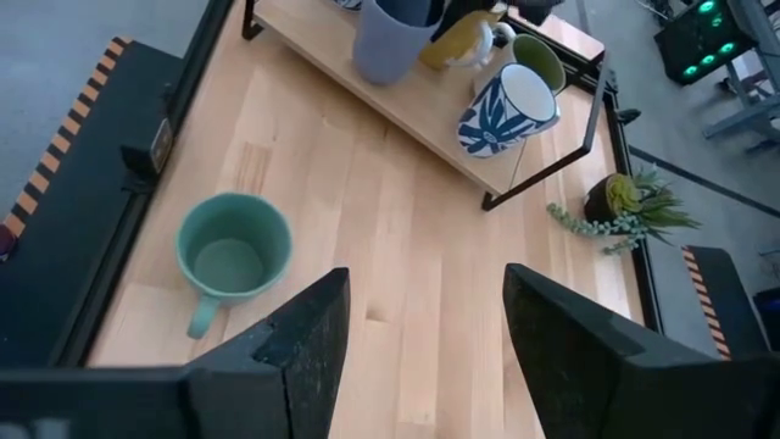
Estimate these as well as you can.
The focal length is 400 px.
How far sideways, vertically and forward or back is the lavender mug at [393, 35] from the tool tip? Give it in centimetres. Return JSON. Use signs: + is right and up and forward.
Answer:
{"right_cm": -0.7, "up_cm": 9.1, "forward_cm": 36.7}
